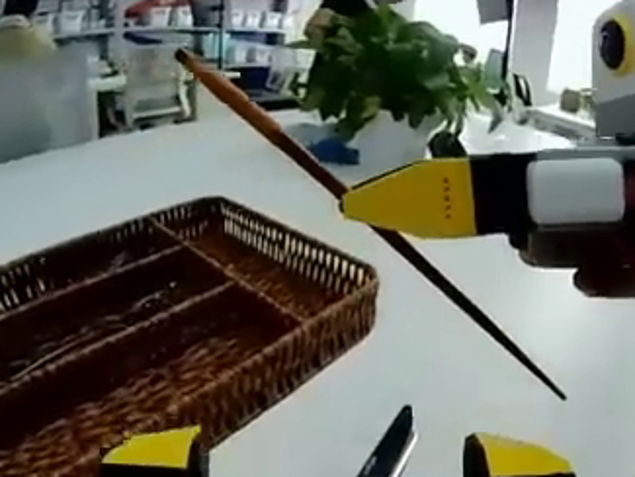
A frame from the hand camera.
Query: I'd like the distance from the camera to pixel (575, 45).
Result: Somewhere near 3501 millimetres.
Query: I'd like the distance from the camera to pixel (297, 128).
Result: Somewhere near 963 millimetres.
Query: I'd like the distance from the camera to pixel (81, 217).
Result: Somewhere near 528 millimetres.
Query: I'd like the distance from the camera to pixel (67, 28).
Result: Somewhere near 3509 millimetres.
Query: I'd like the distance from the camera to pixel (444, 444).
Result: Somewhere near 246 millimetres.
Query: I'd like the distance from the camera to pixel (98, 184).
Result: Somewhere near 654 millimetres.
